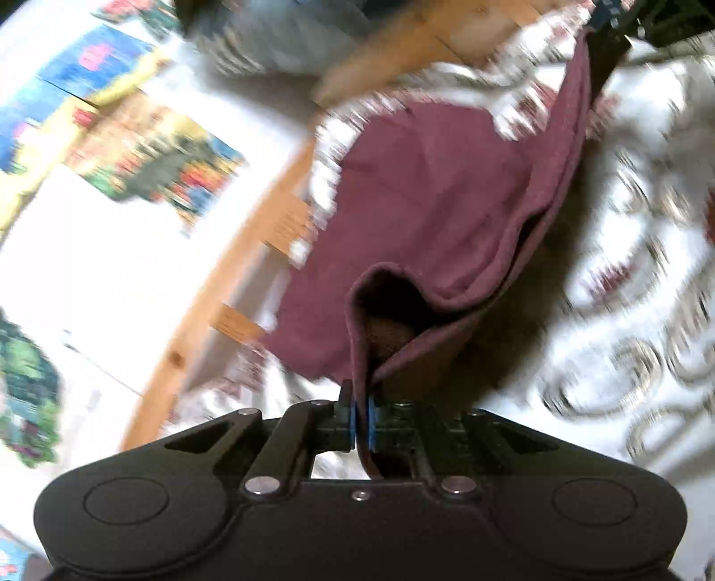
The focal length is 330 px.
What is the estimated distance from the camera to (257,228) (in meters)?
0.583

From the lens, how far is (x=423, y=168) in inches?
16.21

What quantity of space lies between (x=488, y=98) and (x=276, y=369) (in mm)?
489

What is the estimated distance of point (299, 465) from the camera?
0.069 m

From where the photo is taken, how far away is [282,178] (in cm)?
61.7

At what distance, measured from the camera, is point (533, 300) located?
0.706ft

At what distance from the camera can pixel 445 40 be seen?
44.4 centimetres

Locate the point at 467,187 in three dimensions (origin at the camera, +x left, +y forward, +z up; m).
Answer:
(-0.118, 0.341, 0.134)

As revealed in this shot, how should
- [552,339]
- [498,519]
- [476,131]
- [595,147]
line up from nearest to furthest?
[498,519], [552,339], [595,147], [476,131]

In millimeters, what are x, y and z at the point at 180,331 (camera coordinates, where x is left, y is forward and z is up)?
(302, 498, -41)

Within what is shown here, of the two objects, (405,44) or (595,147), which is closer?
(595,147)

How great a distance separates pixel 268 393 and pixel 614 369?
0.390 metres

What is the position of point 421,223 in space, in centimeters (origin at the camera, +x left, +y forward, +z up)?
(-6.9, 37.3, 9.7)

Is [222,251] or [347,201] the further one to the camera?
[222,251]

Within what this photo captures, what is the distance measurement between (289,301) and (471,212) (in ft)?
0.999

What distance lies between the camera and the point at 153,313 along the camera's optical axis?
534mm

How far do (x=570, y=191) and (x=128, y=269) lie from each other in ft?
2.226

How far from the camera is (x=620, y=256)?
16.5 cm

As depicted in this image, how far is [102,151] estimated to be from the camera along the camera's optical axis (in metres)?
0.486

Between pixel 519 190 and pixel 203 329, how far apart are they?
1.648 ft

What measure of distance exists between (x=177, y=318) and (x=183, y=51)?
2.151ft

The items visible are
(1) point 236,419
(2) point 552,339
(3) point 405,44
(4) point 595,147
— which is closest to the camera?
(1) point 236,419

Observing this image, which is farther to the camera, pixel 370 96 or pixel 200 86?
pixel 200 86
